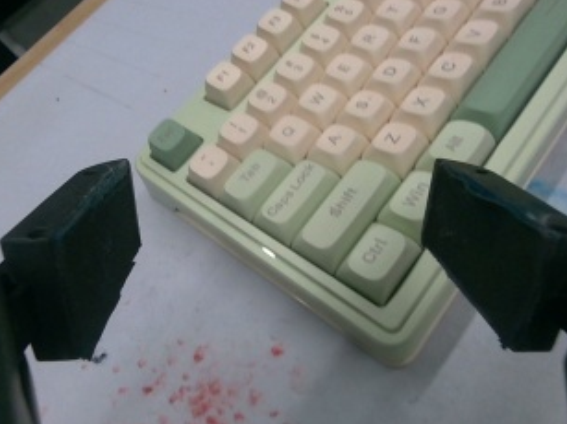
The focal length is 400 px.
Operator: What's the distance from my viewpoint to pixel [364, 61]? Roughly is fine.
Robot: About 7 in
Operator: Pixel [65, 89] vs pixel [346, 30]: how much deeper into the scene is the first? Roughly is fine.
Robot: About 5 in
Operator: Estimate the camera's range to pixel [287, 330]. Roughly is fine.
Robot: About 6 in
